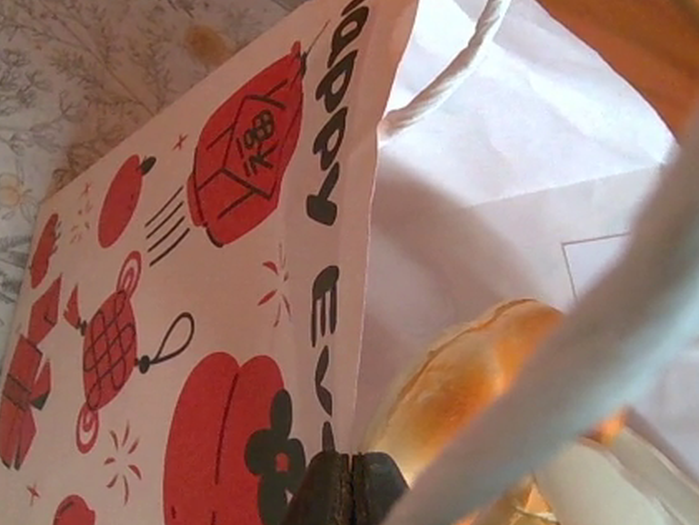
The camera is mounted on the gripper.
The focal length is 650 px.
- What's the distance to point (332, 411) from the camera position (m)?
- about 0.111 m
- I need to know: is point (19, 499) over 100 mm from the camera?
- yes
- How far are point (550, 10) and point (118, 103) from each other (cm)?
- about 35.1 cm
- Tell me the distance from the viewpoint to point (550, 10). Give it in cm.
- about 52.1 cm
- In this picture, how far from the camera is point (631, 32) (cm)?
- about 53.6 cm
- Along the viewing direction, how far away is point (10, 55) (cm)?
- about 32.9 cm
